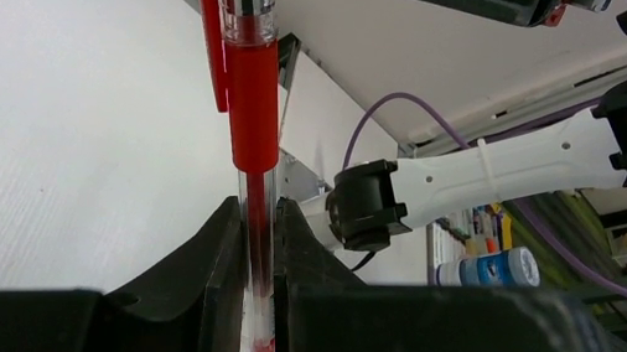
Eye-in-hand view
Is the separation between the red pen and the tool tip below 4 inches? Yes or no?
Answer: yes
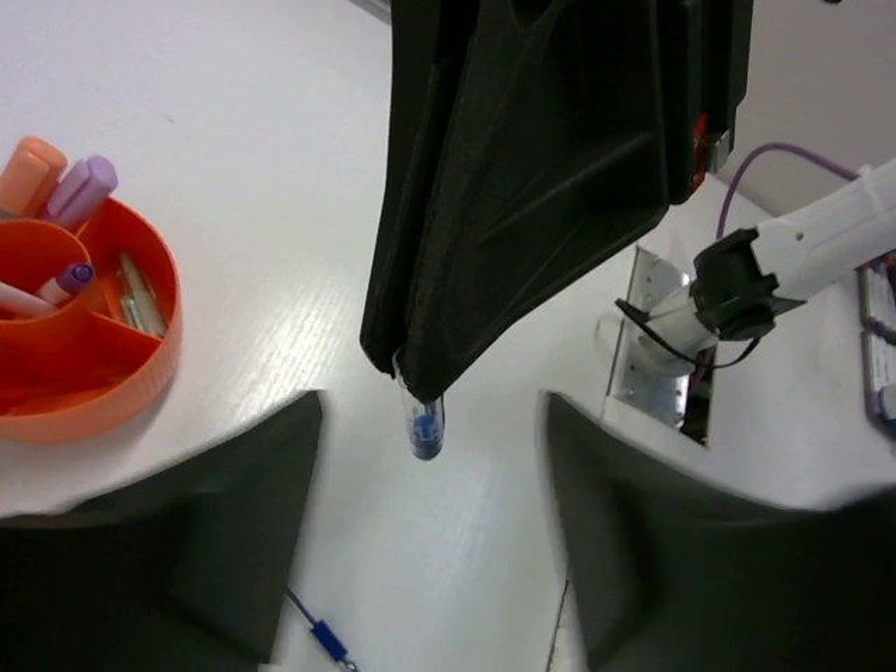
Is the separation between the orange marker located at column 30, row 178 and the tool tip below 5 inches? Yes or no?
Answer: no
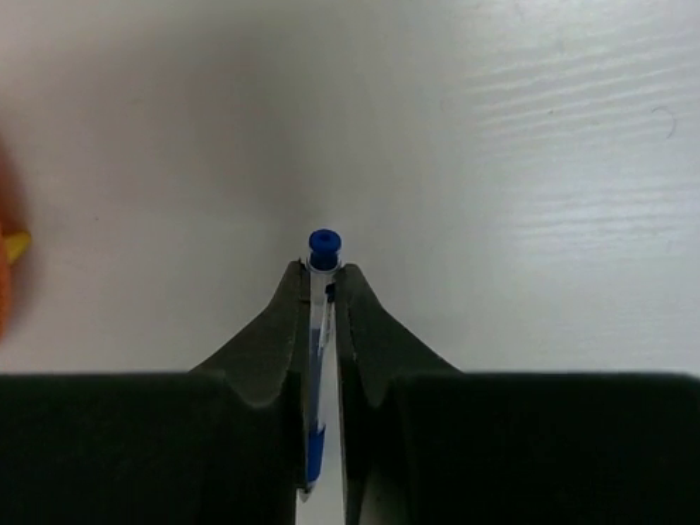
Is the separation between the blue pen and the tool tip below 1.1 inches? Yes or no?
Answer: yes
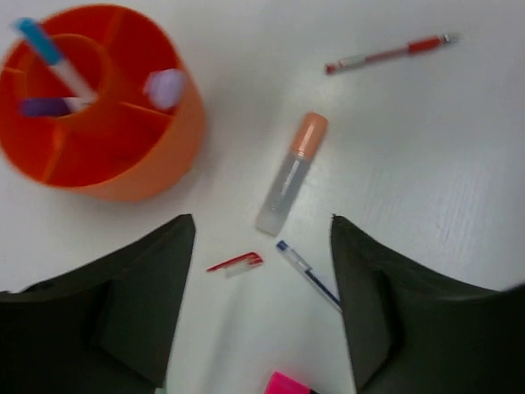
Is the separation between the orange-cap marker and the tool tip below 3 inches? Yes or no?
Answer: no
